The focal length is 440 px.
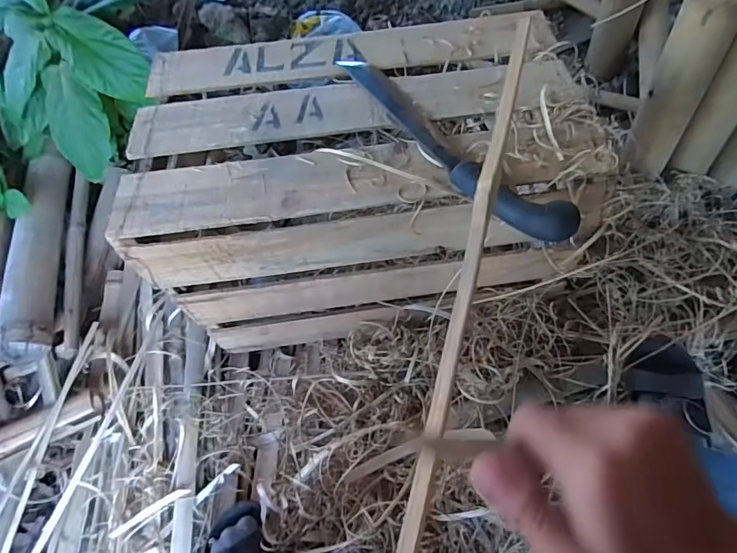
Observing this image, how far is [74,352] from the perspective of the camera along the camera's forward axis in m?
0.80

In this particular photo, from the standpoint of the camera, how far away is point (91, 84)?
84.7 centimetres

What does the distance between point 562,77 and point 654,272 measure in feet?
1.05

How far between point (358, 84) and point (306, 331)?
400 mm

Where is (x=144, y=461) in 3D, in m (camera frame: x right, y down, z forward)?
(-0.354, 0.295, 0.729)

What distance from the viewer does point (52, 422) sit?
0.73 m

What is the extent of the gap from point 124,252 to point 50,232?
49.8 cm

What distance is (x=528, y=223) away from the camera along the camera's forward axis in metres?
0.43

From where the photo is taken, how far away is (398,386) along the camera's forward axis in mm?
686

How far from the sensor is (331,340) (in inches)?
32.67

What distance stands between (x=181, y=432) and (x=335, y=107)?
57.6 cm

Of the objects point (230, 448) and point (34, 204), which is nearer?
point (230, 448)

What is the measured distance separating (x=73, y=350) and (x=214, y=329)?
27.1 centimetres

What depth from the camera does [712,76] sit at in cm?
64.8

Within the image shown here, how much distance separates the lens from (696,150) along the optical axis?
77.2 centimetres

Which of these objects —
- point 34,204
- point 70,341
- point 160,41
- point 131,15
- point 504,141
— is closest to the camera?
point 504,141

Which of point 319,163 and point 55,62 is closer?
point 319,163

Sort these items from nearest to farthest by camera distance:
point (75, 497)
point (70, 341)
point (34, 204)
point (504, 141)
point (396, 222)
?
point (504, 141) < point (396, 222) < point (75, 497) < point (70, 341) < point (34, 204)

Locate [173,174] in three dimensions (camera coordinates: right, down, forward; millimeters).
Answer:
(-234, -124, 549)

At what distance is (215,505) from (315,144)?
782 mm

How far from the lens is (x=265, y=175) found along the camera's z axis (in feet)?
1.77

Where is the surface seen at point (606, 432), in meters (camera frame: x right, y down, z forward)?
(0.107, 0.070, 0.192)

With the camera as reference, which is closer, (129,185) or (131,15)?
(129,185)
